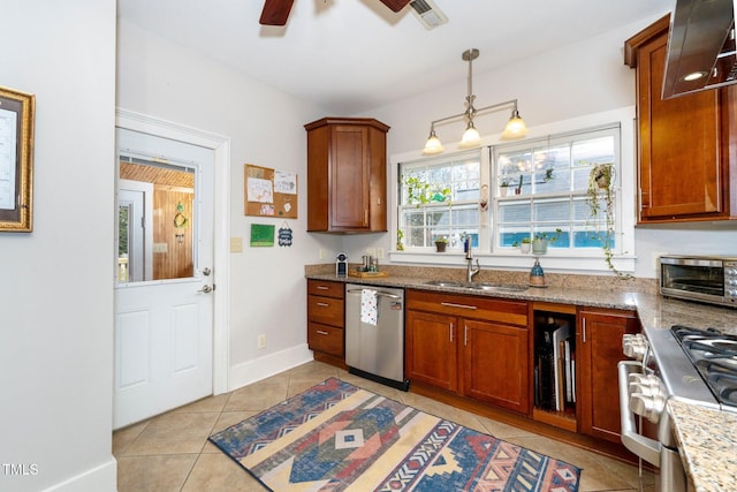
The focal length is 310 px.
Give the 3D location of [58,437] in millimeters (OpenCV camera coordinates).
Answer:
(-1385, 853, 1398)

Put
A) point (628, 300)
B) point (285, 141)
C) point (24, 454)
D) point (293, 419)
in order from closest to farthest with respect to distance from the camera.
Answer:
point (24, 454)
point (628, 300)
point (293, 419)
point (285, 141)

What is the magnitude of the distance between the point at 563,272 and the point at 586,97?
1315mm

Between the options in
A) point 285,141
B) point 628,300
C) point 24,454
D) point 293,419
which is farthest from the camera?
point 285,141

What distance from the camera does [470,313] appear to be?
2.23 meters

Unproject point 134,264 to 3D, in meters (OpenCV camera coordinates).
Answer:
(-1.65, 0.13, 2.21)

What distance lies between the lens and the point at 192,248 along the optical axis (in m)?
2.51

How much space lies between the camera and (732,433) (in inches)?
21.5

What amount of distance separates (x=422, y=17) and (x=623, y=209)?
1901 millimetres

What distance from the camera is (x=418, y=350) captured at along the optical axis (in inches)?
98.5

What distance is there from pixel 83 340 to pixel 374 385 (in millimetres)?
2029

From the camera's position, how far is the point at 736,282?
149 cm

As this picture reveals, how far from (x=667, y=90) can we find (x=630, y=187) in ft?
3.49

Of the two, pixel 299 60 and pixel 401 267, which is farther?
pixel 401 267

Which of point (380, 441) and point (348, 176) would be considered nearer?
point (380, 441)

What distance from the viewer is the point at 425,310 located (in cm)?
246

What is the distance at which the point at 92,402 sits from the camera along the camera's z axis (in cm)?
150

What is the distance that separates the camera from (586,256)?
2297mm

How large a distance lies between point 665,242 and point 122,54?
149 inches

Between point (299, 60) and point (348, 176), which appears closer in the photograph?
point (299, 60)

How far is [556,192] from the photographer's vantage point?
8.20 ft

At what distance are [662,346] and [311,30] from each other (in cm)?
260

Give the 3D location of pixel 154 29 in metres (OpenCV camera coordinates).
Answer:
(-1.51, -1.53, 2.21)
